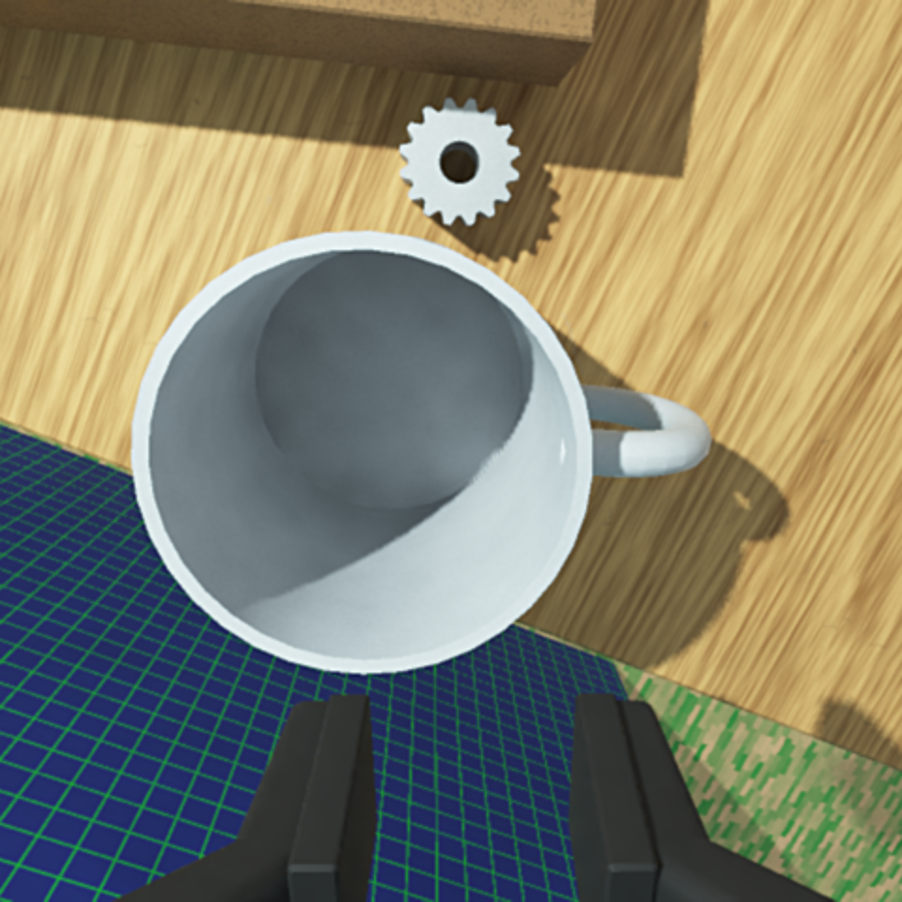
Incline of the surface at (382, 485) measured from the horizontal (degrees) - 0 deg
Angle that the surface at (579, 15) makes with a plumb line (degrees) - 90 deg
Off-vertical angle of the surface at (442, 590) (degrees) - 0 deg
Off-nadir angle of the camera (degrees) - 15 deg
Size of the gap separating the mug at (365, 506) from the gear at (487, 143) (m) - 0.006 m
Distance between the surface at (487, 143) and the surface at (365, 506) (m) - 0.114 m
